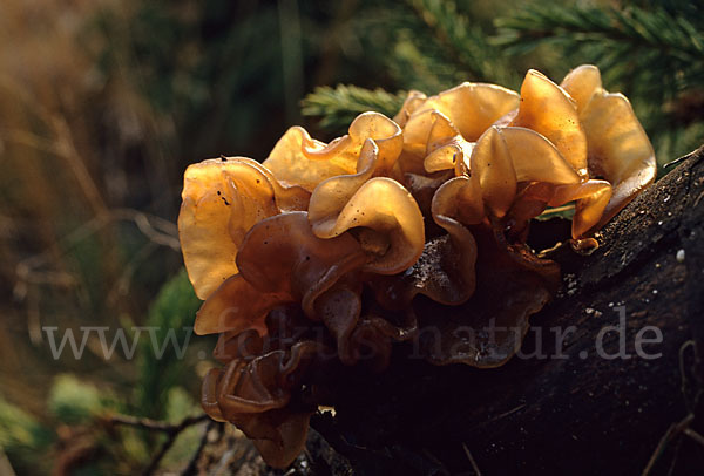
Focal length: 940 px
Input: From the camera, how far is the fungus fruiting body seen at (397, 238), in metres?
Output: Around 0.158 m
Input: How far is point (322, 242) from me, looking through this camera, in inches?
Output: Around 6.3 in
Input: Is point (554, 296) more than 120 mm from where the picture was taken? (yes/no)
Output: Yes
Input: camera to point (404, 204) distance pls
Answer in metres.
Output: Around 0.153 m
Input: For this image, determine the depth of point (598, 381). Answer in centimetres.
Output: Around 14.7 cm
